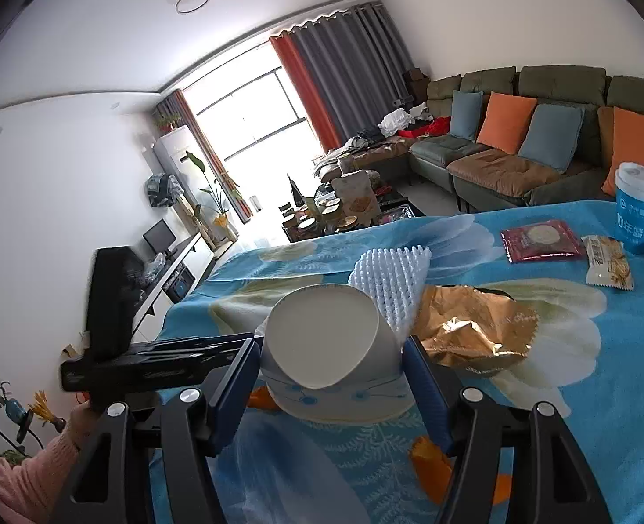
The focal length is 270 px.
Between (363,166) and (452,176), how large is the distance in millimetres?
896

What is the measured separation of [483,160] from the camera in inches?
50.37

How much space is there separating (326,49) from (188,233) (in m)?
3.048

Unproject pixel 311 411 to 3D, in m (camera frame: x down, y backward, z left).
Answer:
(0.066, -0.108, 0.005)

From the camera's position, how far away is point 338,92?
3085mm

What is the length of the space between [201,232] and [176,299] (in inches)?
48.82

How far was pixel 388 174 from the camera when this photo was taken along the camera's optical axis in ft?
7.464

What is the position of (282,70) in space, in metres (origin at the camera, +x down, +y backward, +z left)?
(-2.734, -3.109, 0.575)

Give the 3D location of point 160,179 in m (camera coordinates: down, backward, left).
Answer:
(-1.044, -2.817, 2.002)

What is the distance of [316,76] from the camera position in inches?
116.60

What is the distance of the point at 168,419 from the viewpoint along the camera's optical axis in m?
0.060

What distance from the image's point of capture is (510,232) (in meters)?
0.236

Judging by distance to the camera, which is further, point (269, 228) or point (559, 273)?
point (269, 228)

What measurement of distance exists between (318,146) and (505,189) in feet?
10.793

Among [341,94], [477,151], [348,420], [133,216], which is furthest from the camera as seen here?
[341,94]

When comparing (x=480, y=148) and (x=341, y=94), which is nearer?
(x=480, y=148)

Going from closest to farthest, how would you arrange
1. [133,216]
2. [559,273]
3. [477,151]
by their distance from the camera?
[559,273]
[477,151]
[133,216]

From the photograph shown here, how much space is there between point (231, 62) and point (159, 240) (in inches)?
105.84

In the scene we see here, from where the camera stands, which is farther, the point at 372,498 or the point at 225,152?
the point at 225,152

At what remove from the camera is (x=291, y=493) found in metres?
0.133

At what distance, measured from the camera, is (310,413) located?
10.8cm

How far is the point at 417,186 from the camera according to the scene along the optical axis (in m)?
2.169

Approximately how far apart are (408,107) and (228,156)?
269.0 cm
